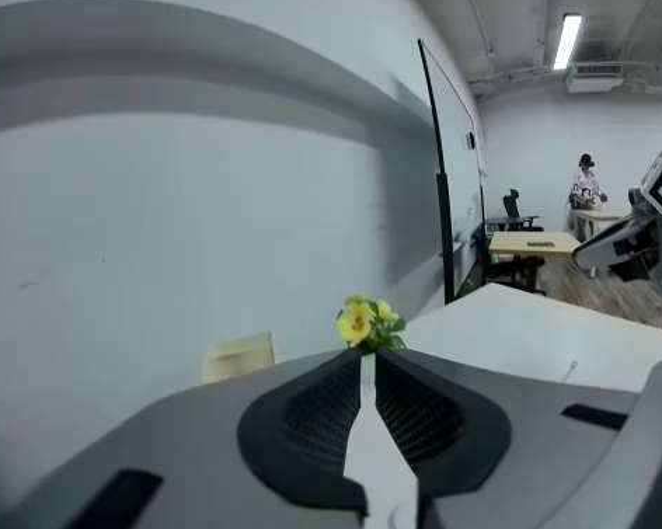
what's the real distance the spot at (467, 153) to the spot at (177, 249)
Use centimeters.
approximately 153.5 cm
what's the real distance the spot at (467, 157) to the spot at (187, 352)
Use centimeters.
approximately 159.5 cm
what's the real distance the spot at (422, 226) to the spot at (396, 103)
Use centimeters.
approximately 80.9 cm
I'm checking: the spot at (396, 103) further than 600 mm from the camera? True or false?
true
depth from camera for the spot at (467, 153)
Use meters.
approximately 1.067 m
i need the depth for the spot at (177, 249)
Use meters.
approximately 0.425 m
